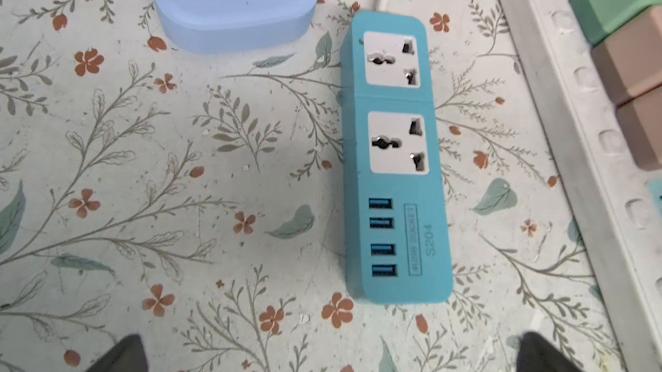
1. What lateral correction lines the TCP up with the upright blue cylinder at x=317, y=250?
not in frame
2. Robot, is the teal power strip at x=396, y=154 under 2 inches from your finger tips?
no
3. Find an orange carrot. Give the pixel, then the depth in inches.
no orange carrot in this image
